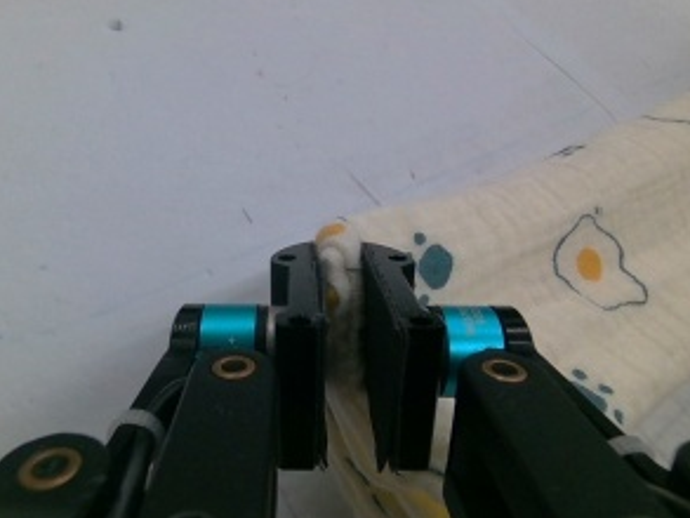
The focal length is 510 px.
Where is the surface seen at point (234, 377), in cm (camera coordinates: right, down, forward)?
(-1.5, 1.6, 6.6)

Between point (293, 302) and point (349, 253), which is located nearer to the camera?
point (293, 302)

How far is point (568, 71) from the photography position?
26.4 cm

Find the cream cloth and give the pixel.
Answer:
(613, 253)

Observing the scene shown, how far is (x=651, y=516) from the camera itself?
0.165ft

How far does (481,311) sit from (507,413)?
2.4cm

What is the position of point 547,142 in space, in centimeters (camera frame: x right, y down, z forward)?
(8.4, -4.9, 22.4)

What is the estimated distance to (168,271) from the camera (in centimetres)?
13.8

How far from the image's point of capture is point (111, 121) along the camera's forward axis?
6.37 inches

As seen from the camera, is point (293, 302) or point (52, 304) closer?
point (293, 302)

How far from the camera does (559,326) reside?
140 mm

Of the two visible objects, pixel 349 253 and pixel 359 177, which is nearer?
pixel 349 253

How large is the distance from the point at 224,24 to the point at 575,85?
6.59 inches

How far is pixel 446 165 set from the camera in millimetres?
197

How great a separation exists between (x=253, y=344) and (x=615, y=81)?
0.861ft

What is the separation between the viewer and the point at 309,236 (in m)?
0.160

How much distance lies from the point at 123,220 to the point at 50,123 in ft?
0.148

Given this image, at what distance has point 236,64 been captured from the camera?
7.71 inches
